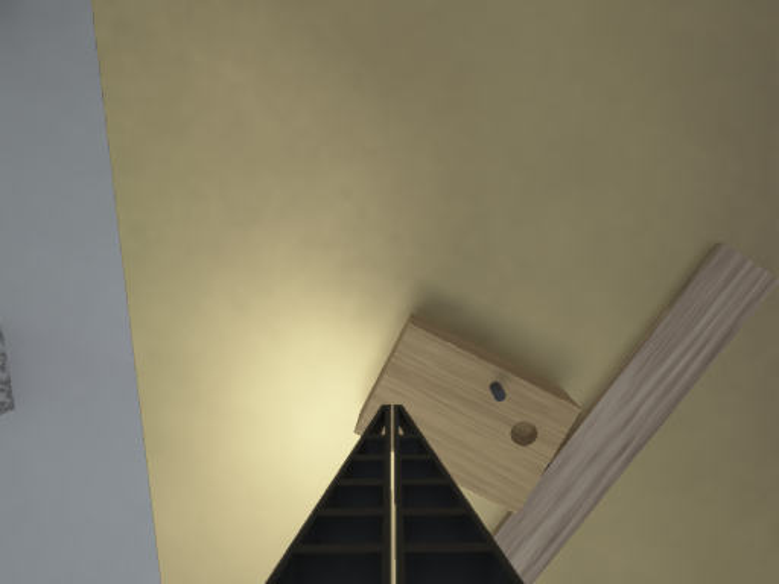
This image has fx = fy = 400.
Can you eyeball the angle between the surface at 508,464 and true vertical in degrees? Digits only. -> 90
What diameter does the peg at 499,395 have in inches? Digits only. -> 0.2
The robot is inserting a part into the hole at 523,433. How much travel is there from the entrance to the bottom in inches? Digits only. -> 0.3
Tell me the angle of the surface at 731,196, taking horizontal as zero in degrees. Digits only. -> 0
